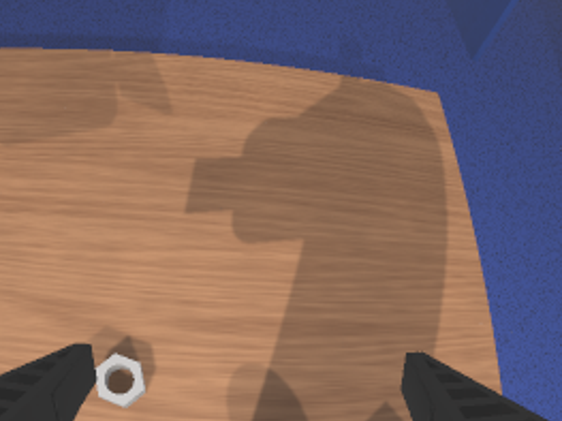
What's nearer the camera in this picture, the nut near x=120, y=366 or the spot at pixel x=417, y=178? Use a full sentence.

Between the nut near x=120, y=366 and the spot at pixel x=417, y=178, the one closer to the camera is the nut near x=120, y=366.

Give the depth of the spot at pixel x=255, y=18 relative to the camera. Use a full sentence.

The spot at pixel x=255, y=18 sits 186.7 cm from the camera.

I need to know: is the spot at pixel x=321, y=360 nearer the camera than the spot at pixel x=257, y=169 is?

yep

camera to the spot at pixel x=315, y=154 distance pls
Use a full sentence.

The camera depth at the spot at pixel x=315, y=154 is 35.1 cm.

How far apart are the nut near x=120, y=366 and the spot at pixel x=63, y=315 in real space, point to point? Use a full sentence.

The distance of the nut near x=120, y=366 from the spot at pixel x=63, y=315 is about 4.9 cm.

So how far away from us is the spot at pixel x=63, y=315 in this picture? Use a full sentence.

From the lens, the spot at pixel x=63, y=315 is about 25.5 cm away.

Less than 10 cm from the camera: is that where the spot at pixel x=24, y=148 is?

nope

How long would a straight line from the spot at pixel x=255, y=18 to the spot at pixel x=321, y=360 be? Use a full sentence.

distance from the spot at pixel x=255, y=18 to the spot at pixel x=321, y=360 is roughly 183.2 cm

